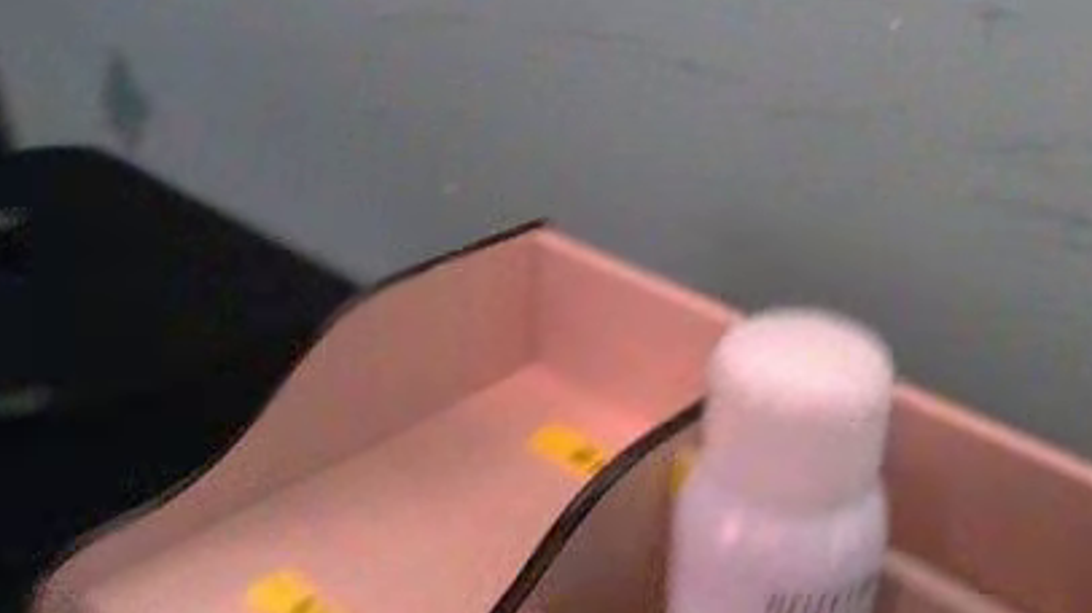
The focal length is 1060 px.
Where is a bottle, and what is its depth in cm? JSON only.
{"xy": [781, 504], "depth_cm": 20.3}
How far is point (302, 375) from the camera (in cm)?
31.6
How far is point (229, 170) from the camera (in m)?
0.684
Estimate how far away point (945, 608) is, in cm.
24.2
